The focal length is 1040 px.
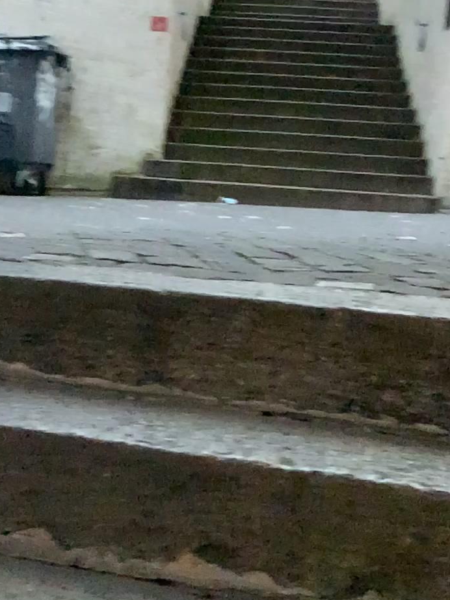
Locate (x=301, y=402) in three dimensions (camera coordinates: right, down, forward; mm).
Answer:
(113, 152, 1573)

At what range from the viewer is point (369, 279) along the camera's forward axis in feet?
6.16

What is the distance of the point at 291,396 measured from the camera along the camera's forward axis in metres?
1.58

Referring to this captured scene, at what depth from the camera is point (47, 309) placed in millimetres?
1650

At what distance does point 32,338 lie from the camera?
1.67 meters

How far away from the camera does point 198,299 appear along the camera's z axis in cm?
161

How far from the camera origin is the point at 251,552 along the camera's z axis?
1320 mm

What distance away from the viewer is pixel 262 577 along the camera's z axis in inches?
51.8

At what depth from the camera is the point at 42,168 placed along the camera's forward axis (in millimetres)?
2723

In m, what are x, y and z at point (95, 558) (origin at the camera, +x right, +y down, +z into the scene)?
(-0.17, 0.34, 1.36)

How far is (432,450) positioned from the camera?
1427mm
